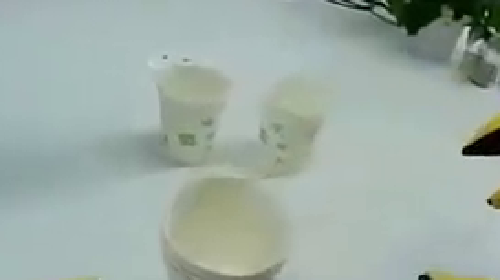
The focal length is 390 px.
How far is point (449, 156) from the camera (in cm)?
51.3
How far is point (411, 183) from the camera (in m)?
0.45
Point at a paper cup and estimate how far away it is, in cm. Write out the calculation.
Position in the image: (195, 92)
Edges: (193, 64), (193, 163)
Apparent size = 163 - 64 = 99 px
Actual size: about 10.5 cm
Distance from the camera = focal length * actual size / apparent size = 390 * 10.5 / 99 = 41.4 cm
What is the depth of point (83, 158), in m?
0.38
